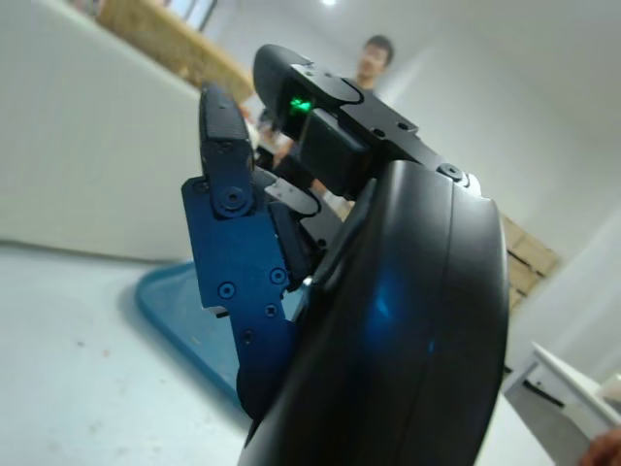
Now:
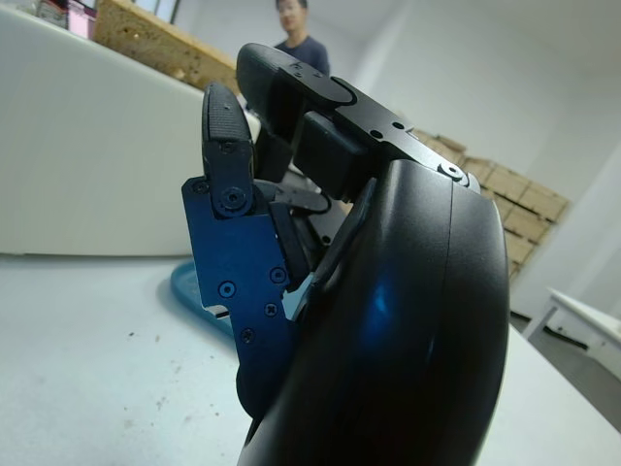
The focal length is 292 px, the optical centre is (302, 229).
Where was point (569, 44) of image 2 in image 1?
[578, 105]
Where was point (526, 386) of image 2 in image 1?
[501, 449]
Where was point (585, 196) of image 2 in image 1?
[577, 254]
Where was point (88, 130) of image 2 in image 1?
[73, 113]
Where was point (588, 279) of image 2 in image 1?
[571, 337]
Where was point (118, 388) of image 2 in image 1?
[47, 405]
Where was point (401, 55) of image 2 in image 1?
[415, 92]
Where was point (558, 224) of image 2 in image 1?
[548, 279]
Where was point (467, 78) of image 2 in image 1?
[475, 123]
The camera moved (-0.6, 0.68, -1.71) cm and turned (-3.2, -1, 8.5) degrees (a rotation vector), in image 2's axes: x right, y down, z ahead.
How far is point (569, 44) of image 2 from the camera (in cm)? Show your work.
In image 1: (578, 105)
Lens distortion: too large to triangulate
Depth ≈ 264.0 cm
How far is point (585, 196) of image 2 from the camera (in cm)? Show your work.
In image 1: (577, 254)
Lens distortion: small
With the camera's turn undone = (577, 254) rotated by (3.2, 1, -8.5) degrees = (586, 196)
Disparity in x = 586 − 585 = 1 px, too small to triangulate
Depth ≈ 289.9 cm
